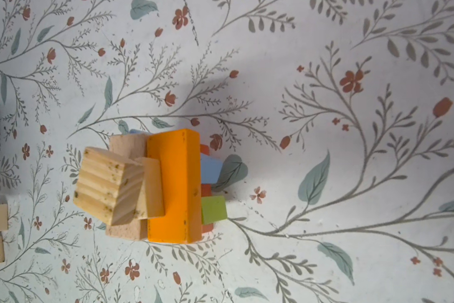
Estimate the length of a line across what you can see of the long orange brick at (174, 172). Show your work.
Actual size: about 5.7 cm
Opposite edges: (174, 131), (175, 243)
Apparent size = sqrt((175 - 174)^2 + (243 - 131)^2) = 112 px
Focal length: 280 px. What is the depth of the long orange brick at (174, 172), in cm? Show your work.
Depth = focal length * actual size / apparent size = 280 * 5.7 / 112 = 14.2 cm
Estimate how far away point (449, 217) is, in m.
0.145
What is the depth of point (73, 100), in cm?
28.4
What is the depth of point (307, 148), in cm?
17.8
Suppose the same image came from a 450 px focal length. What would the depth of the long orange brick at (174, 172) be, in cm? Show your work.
Depth = focal length * actual size / apparent size = 450 * 5.7 / 112 = 22.9 cm
